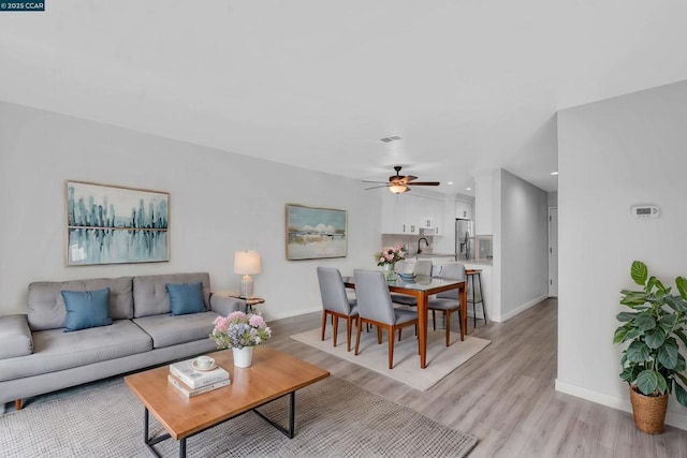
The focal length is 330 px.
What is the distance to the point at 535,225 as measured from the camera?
648 cm

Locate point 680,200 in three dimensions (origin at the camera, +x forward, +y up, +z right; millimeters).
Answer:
(2369, 207, 2404)

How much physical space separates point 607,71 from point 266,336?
294 centimetres

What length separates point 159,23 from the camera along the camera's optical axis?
184cm

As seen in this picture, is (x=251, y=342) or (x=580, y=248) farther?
(x=580, y=248)

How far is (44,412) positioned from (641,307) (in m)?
4.38

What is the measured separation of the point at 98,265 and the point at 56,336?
88 cm

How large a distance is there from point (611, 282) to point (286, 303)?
406cm

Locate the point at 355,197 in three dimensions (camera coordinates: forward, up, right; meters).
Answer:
(6.39, 0.60, 0.24)

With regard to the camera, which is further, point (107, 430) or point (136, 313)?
point (136, 313)

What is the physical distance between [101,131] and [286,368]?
3167 mm

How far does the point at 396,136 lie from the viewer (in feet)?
12.3

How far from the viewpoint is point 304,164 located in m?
5.24

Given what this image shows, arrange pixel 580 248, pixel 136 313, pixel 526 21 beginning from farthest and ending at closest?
pixel 136 313 → pixel 580 248 → pixel 526 21

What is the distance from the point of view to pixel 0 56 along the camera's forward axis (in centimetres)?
221

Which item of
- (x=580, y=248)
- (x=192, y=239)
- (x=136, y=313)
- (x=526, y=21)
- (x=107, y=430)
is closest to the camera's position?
(x=526, y=21)

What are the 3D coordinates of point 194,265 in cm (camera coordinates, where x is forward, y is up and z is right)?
(420, -46, -188)

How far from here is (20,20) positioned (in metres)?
1.85

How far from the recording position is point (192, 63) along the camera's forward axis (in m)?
2.26

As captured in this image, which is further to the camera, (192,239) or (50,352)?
(192,239)

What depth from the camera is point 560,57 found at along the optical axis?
2.09 metres

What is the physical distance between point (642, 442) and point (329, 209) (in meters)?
4.64

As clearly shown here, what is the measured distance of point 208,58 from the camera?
219 cm
